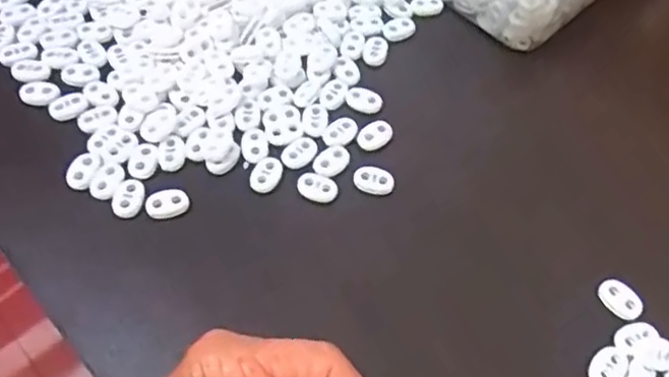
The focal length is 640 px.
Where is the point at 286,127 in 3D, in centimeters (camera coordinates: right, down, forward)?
(-2.9, -3.6, 37.7)

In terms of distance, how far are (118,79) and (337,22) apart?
0.143 m

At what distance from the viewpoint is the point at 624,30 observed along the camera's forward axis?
0.454 m

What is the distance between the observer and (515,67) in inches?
16.88

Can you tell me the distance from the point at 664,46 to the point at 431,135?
196 mm

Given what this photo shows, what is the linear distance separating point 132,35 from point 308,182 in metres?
0.157

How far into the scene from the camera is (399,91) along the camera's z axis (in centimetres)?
40.2

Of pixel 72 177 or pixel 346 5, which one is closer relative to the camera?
pixel 72 177

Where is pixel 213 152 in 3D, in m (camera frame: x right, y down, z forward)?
(-0.069, -0.020, 0.359)

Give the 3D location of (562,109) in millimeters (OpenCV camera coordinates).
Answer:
(150, -52, 420)

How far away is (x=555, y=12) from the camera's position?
397 mm

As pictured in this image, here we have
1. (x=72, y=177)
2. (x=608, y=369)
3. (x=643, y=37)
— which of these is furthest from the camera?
(x=643, y=37)

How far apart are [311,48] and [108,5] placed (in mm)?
138

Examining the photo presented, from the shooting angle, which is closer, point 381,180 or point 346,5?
point 381,180

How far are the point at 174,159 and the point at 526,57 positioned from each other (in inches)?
9.59

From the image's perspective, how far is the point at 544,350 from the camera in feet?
1.047

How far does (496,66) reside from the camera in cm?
42.5

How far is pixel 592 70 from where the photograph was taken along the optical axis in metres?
0.435

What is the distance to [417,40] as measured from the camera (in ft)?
1.407

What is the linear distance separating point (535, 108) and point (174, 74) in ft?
0.757

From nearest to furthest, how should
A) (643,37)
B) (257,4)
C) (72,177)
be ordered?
(72,177), (257,4), (643,37)

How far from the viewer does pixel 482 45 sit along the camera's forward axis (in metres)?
0.432
